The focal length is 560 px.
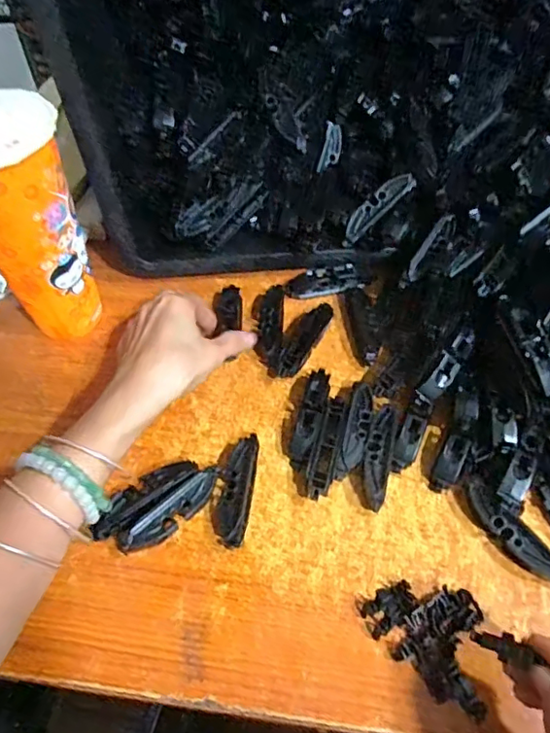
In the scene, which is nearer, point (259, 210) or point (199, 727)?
point (259, 210)

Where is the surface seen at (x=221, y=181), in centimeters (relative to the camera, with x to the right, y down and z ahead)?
(-4.5, -15.4, 46.4)

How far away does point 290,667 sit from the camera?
1.083ft

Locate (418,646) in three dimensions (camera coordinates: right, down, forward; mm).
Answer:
(85, 167, 331)

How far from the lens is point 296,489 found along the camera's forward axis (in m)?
0.39

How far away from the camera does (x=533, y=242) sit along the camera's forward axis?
0.42 m

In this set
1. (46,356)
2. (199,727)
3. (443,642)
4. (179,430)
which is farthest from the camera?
(199,727)

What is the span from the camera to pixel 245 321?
48.4 centimetres

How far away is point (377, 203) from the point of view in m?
0.48

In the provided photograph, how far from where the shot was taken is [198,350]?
380mm

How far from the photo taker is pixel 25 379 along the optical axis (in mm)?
461

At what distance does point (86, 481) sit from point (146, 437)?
10.2 cm

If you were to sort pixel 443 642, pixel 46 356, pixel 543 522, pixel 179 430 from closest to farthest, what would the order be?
pixel 443 642
pixel 543 522
pixel 179 430
pixel 46 356

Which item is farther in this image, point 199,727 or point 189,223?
point 199,727

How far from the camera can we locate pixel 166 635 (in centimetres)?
34.2

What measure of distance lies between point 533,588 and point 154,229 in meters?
0.40

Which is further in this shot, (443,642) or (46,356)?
(46,356)

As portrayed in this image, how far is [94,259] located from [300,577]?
0.36 meters

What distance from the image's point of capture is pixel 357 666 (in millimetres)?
331

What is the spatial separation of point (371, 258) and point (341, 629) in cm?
30.0

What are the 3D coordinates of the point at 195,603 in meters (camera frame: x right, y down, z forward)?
(-0.050, 0.150, 0.353)

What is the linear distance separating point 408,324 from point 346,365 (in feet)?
0.19

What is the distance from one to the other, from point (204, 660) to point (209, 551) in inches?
2.54
